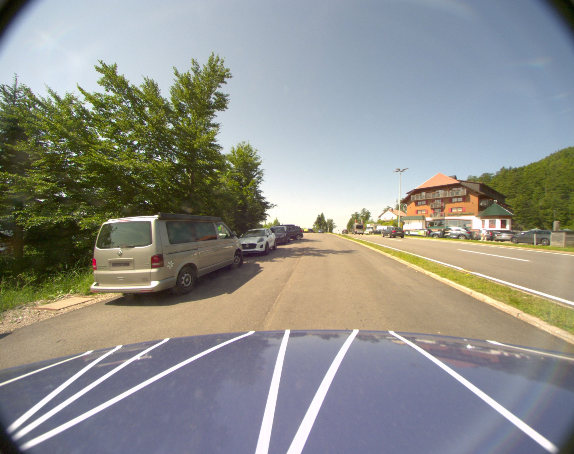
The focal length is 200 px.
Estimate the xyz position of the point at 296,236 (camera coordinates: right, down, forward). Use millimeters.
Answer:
(901, 835, 22613)

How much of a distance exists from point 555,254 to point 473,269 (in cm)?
784

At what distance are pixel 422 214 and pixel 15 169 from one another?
79266 millimetres

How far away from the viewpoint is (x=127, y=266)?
13.6 feet

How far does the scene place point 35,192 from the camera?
278 inches

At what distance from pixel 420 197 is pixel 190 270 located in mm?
75322

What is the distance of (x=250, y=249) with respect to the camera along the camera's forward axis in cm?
1067

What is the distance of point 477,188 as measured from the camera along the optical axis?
2174 inches

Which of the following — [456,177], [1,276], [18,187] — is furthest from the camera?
[456,177]

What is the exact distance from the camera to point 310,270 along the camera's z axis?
7569mm

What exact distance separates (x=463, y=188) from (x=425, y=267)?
68.6 metres

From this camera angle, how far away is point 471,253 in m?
10.9

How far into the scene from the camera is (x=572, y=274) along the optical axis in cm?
617

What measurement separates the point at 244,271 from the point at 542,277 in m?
9.43

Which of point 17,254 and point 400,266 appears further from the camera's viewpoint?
point 17,254

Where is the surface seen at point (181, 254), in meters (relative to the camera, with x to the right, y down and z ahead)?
(-2.58, 0.61, 4.91)

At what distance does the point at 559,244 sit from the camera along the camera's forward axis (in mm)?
10774

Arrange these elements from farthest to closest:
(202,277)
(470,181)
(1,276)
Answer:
(470,181) > (1,276) > (202,277)

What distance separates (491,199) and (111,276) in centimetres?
7717

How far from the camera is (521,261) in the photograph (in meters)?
8.31

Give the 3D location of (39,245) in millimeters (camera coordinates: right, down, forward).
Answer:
(-10809, 696, 8777)

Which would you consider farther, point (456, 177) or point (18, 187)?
point (456, 177)
